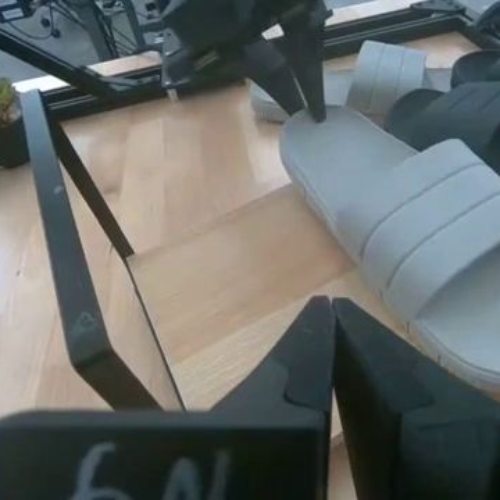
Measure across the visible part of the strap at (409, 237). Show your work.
Actual size ~ 9.0 cm
Endpoints: (363, 273), (494, 174)
Size in pixels = sqrt((494 - 363)**2 + (273 - 174)**2) = 164 px
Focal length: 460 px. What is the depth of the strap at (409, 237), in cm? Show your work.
Distance from the camera = focal length * actual size / size in pixels = 460 * 9.0 / 164 = 25.2 cm
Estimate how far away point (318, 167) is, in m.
0.325
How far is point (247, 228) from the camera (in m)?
0.340
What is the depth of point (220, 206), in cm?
43.5
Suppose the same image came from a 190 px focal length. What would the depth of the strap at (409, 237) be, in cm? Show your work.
Distance from the camera = focal length * actual size / size in pixels = 190 * 9.0 / 164 = 10.4 cm
